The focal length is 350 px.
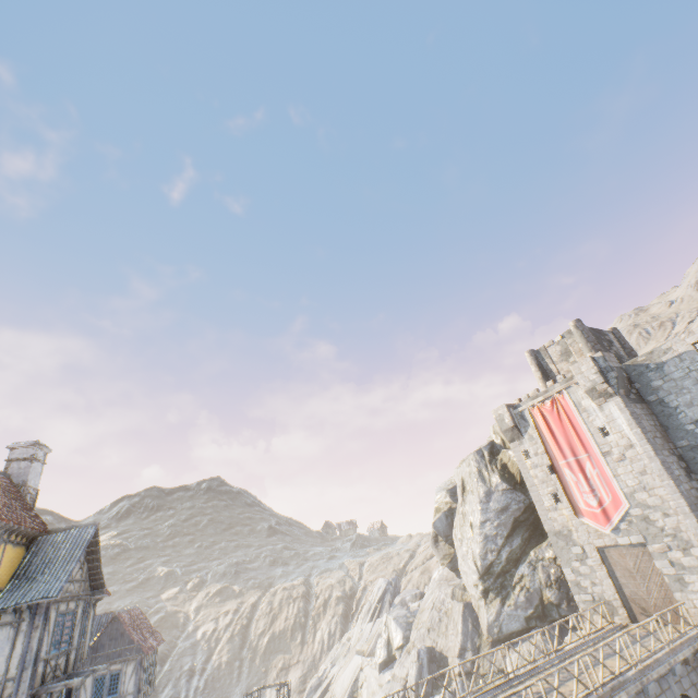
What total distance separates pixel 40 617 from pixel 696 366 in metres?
35.5

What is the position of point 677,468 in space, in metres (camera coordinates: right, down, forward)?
(19.17, 6.96, 20.34)

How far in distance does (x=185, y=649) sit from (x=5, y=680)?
5056cm

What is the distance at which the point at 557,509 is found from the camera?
80.9 ft

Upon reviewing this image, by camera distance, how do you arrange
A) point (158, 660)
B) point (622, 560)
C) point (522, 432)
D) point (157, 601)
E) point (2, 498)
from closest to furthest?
point (2, 498) → point (622, 560) → point (522, 432) → point (158, 660) → point (157, 601)

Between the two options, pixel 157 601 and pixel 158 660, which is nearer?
pixel 158 660

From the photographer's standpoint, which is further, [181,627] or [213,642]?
[181,627]

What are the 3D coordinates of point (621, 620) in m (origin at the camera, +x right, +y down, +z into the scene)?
(16.24, 16.17, 20.83)

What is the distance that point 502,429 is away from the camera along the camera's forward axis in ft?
94.1

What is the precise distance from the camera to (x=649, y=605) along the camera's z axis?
19875 mm

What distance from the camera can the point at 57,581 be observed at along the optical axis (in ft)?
48.5

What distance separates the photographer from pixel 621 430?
71.2ft

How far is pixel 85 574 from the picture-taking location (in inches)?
690

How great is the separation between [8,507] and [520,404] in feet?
103

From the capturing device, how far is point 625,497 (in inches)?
834

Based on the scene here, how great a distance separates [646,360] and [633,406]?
3683 mm

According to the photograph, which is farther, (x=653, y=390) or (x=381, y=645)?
(x=381, y=645)

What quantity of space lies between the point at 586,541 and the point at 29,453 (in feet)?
111

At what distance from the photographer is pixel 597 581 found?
72.5 ft

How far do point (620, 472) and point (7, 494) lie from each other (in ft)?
108

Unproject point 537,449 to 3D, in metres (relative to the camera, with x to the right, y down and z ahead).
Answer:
(14.23, 7.63, 26.41)

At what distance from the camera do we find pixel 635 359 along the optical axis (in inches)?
942

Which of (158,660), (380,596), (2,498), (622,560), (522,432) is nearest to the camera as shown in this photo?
(2,498)
